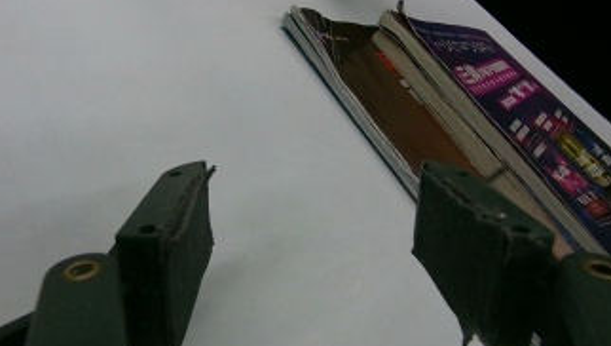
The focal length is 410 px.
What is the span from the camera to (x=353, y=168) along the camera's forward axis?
0.205 meters

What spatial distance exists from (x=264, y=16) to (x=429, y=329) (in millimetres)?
202

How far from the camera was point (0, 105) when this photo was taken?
0.134 meters

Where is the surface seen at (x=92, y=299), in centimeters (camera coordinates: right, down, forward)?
(-3.0, 1.8, 5.7)

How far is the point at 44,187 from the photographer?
4.89 inches

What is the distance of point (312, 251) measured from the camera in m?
0.160

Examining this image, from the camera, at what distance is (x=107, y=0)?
0.639 feet

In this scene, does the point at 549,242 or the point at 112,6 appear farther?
the point at 112,6

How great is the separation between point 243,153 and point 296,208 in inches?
1.29

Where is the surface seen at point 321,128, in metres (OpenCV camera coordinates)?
(0.008, -0.023, 0.213)

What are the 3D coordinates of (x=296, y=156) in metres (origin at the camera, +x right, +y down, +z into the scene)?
(-0.004, -0.008, 0.190)

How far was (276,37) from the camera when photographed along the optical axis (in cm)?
25.0

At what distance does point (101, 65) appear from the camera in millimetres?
167

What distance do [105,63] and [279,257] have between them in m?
0.110

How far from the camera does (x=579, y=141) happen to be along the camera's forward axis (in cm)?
31.7

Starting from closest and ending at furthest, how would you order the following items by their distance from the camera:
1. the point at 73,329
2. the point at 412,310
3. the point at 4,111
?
1. the point at 73,329
2. the point at 4,111
3. the point at 412,310

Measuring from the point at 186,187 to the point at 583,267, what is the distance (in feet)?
0.234

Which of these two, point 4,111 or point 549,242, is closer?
point 549,242

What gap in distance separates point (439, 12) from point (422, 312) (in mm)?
374

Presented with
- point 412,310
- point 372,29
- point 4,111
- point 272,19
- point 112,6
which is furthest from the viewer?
point 372,29

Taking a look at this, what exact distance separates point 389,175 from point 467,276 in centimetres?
13.4

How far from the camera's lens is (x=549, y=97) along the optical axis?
35.2 centimetres

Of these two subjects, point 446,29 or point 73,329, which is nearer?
point 73,329
